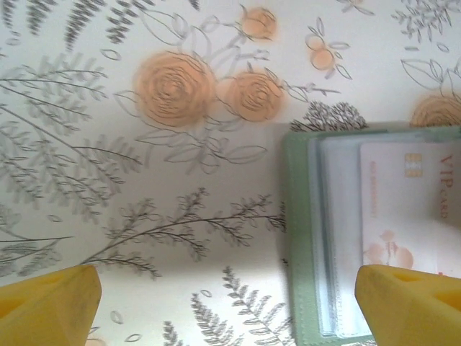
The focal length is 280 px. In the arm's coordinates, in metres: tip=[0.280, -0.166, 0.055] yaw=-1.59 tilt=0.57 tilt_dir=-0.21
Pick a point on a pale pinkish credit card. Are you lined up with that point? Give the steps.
Pale pinkish credit card: at (410, 179)
Going straight down, the gripper lands at: (226, 253)
Gap right in the image ≈ 0.097 m
Gap up in the image ≈ 0.035 m
Image right, in the arm's axes = (cos(yaw), sin(yaw)) = (cos(-1.59), sin(-1.59)) = (-0.019, -1.000)
Image up, in the arm's axes = (-sin(yaw), cos(yaw)) = (1.000, -0.019)
Move = gap right · image right + gap up · image up = 0.097 · (-0.019, -1.000) + 0.035 · (1.000, -0.019) = (0.033, -0.098) m
New position = tip + move = (0.280, -0.166) + (0.033, -0.098) = (0.313, -0.264) m
Length of the move = √(0.033² + (-0.098)²) = 0.103 m
Lined up (within 0.02 m)? 0.103 ≥ 0.02, so no
